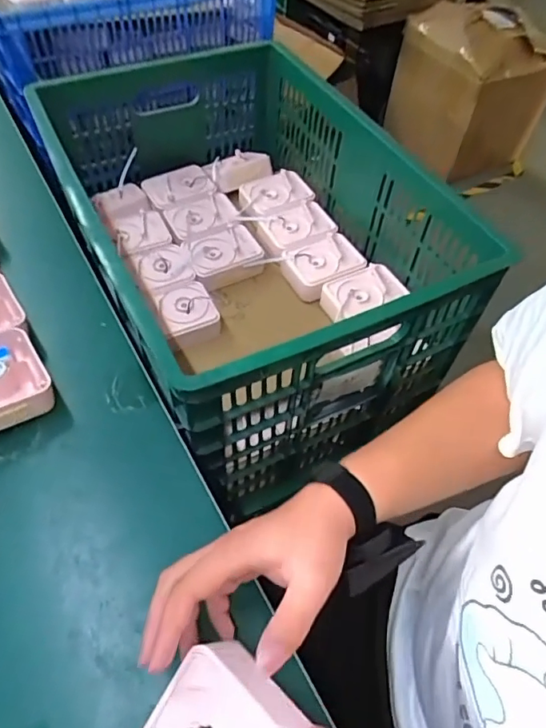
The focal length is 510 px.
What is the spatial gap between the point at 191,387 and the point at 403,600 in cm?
31.3

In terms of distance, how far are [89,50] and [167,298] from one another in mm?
652

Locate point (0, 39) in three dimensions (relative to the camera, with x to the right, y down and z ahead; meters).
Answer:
(-0.540, -0.643, 1.002)

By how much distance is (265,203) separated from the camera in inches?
36.94

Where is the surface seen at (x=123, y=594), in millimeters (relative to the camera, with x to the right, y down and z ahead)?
(-131, 203, 445)

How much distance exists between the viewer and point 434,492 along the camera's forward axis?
0.453m

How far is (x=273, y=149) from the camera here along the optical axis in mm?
1132

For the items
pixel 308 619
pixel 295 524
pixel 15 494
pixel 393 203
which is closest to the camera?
pixel 308 619

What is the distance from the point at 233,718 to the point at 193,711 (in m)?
0.033

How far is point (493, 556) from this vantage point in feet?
1.162

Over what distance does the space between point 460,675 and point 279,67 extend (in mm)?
972

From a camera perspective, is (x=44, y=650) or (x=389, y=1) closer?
(x=44, y=650)

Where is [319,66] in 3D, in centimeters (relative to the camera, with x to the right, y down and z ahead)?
(19.1, -122.8, 209.0)

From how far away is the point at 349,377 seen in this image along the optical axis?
651 millimetres

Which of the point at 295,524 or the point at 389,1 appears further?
the point at 389,1

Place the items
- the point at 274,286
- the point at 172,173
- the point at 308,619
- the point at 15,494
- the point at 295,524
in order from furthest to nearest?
1. the point at 172,173
2. the point at 274,286
3. the point at 15,494
4. the point at 295,524
5. the point at 308,619

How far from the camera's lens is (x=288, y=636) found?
0.334m

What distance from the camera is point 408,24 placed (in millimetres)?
1851

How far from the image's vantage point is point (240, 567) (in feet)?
1.198

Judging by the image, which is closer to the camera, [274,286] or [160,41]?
[274,286]

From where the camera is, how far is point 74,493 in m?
0.497

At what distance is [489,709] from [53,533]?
38.3 cm

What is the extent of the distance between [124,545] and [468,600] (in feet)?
0.978
